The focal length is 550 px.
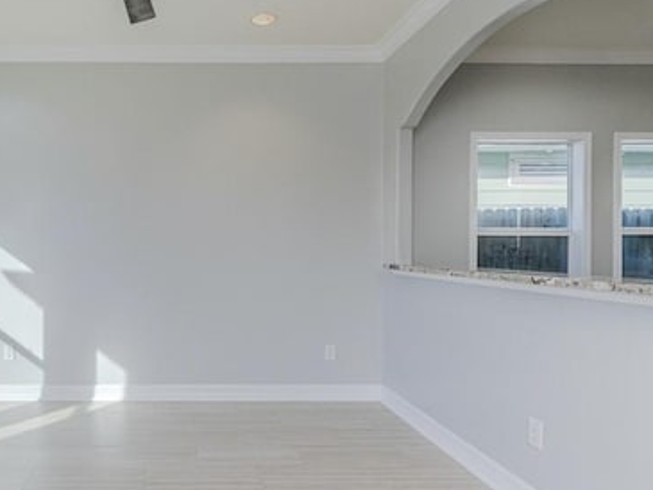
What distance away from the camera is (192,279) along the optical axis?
4.16 m

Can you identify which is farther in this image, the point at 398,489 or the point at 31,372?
the point at 31,372

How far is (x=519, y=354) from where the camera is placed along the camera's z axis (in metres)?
2.75

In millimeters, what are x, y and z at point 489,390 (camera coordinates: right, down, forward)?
(826, 767, 2994)

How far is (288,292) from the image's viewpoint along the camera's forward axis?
430 centimetres

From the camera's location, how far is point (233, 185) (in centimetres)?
424

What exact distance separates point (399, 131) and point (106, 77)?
7.44 ft

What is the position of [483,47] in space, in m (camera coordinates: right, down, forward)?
(1.19, -1.54, 4.61)

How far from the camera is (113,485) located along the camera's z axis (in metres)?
2.57

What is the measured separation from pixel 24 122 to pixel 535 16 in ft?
12.2

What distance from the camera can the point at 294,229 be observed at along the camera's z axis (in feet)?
14.2

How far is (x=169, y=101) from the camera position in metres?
4.15

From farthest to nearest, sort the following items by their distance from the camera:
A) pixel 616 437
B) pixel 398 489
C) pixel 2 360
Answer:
pixel 2 360
pixel 398 489
pixel 616 437

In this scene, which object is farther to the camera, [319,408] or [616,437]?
[319,408]

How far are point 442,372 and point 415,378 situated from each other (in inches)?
15.5

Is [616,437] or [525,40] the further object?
[525,40]

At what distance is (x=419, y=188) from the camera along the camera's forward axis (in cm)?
461

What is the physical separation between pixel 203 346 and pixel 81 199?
58.6 inches

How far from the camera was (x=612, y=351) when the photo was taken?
2199mm

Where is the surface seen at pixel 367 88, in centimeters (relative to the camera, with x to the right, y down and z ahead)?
(29, -122, 443)

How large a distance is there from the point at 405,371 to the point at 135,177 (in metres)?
2.50

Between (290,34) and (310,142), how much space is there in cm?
81

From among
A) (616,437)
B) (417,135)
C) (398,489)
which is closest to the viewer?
(616,437)
